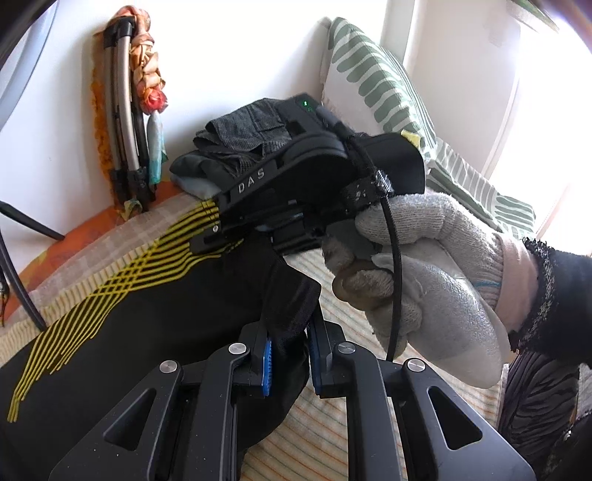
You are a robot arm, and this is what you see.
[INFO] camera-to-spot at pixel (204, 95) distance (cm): 33.0
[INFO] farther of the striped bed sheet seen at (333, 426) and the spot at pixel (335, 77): spot at pixel (335, 77)
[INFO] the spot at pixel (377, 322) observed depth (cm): 11.8
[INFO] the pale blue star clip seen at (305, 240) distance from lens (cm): no pale blue star clip in view
